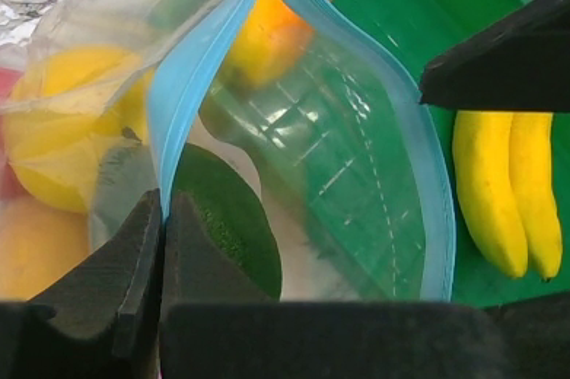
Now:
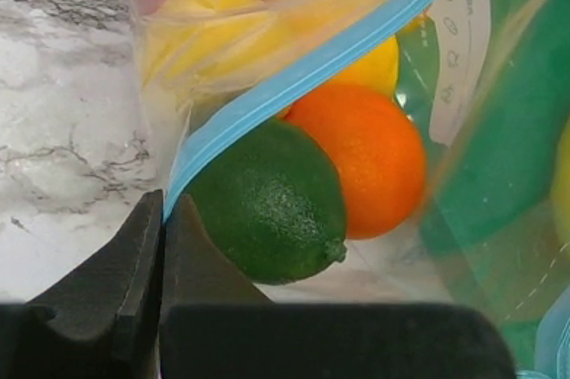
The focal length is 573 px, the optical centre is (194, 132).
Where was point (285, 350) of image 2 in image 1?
on the gripper
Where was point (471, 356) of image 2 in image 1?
on the gripper
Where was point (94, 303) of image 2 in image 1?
on the gripper
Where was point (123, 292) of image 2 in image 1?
on the gripper
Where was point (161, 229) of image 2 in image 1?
on the gripper
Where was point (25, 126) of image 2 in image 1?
out of view
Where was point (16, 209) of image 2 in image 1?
out of view
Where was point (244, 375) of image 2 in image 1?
on the gripper
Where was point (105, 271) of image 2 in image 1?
on the gripper
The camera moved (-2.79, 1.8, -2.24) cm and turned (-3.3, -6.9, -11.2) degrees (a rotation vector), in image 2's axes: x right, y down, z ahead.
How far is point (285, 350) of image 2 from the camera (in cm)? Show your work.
Same point in image 1: it moves with the camera, so can't triangulate
Depth by eye ≈ 3.1 cm
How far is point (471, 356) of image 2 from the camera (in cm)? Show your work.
Same point in image 1: it moves with the camera, so can't triangulate
Depth by eye ≈ 3.1 cm
